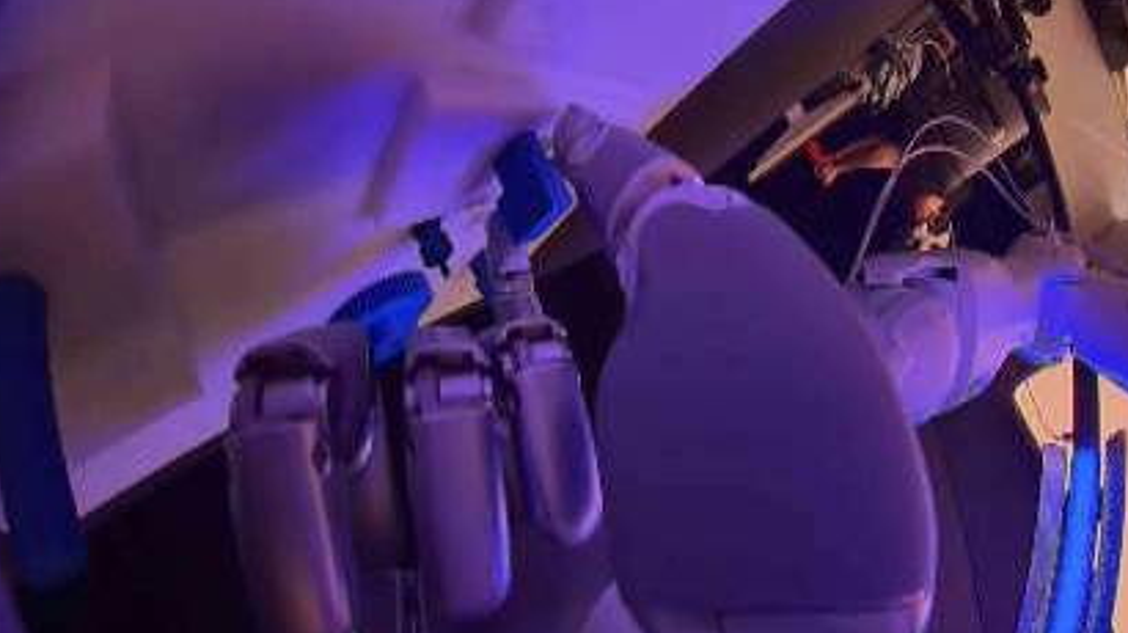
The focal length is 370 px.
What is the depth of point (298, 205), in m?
0.080
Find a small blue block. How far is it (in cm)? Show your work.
Position in the image: (535, 196)
Edges: (506, 146), (548, 230)
Size in the image = sqrt((548 - 506)^2 + (230 - 146)^2) = 94 px
Real size ≈ 2.8 cm
Depth = focal length * real size / size in the image = 370 * 2.8 / 94 = 11.0 cm
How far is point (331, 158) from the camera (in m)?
0.077
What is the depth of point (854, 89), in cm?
113.3
